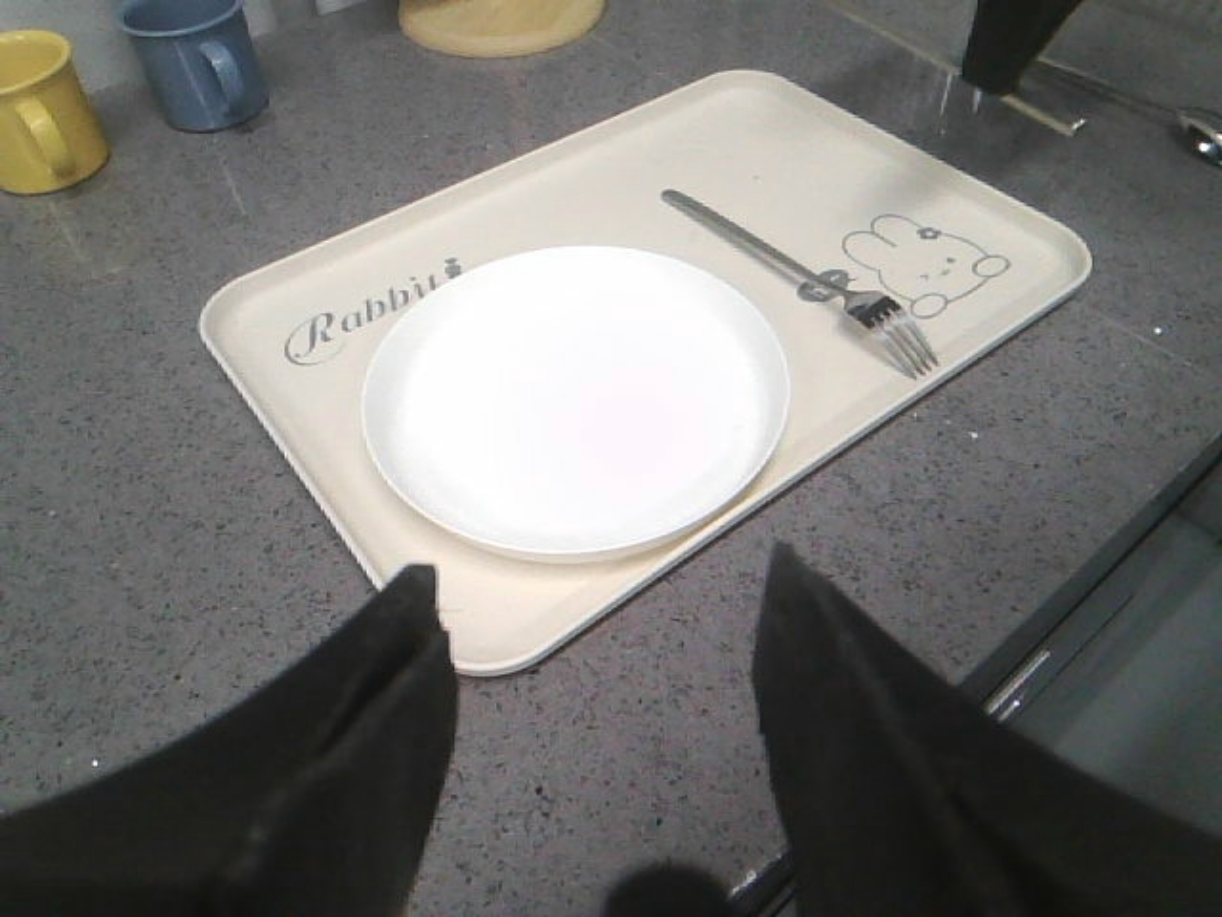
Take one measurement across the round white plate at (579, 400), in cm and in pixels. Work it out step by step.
Physical size ≈ 18.0 cm
Edges: (363, 404), (787, 404)
Size in the image = 787 − 363 = 424 px
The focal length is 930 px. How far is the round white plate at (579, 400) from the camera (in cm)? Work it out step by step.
Distance from the camera = focal length × physical size / size in the image = 930 × 18.0 / 424 = 39.5 cm
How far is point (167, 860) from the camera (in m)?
0.061
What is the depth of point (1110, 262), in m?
0.465
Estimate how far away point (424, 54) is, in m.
0.651
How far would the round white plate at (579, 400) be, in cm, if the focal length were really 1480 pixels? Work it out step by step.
Distance from the camera = focal length × physical size / size in the image = 1480 × 18.0 / 424 = 62.8 cm
